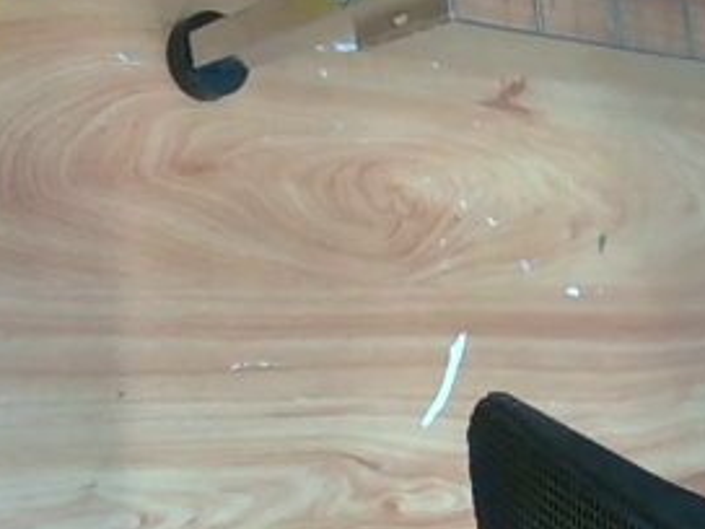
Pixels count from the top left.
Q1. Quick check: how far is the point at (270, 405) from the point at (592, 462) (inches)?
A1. 7.7 inches.

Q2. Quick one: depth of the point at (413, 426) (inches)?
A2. 13.7 inches.

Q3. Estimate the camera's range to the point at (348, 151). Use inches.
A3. 13.3 inches.

